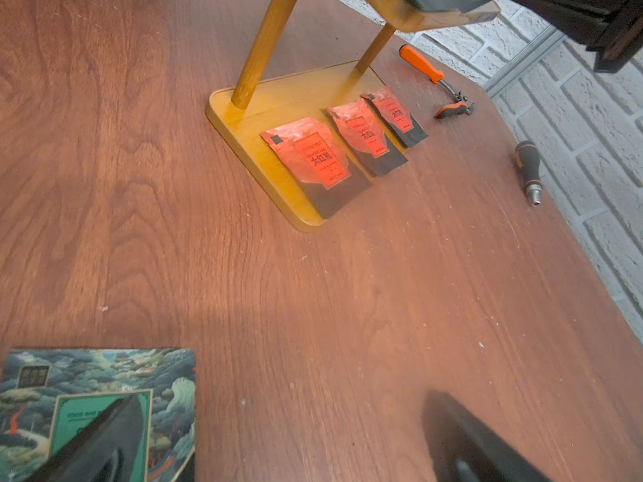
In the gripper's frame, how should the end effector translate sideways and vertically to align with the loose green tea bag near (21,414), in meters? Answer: The gripper should go 0.108 meters left and 0.030 meters down.
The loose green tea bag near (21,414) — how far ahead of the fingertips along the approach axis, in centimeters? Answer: Looks like 1.7 centimeters.
